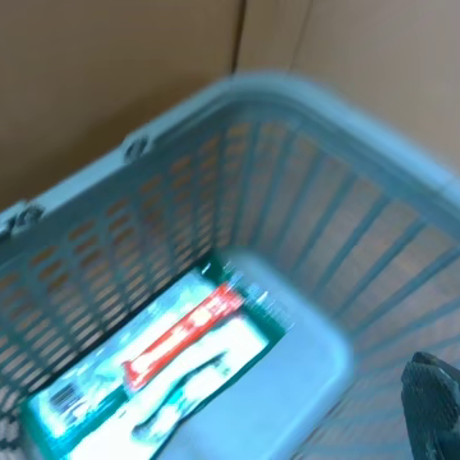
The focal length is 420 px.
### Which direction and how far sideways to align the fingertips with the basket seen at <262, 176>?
It's 0.075 m right.

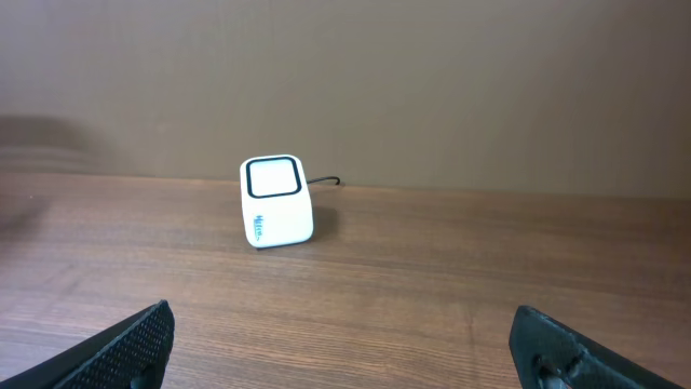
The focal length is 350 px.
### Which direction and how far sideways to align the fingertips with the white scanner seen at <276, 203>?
It's 0.088 m left.

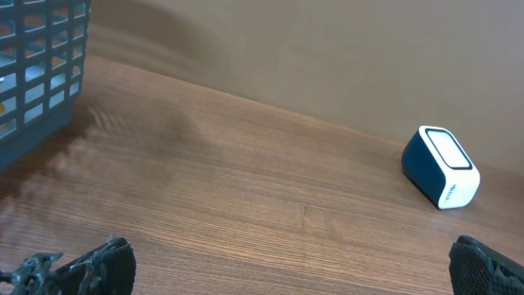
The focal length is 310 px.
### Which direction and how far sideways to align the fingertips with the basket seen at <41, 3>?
It's 0.214 m left.

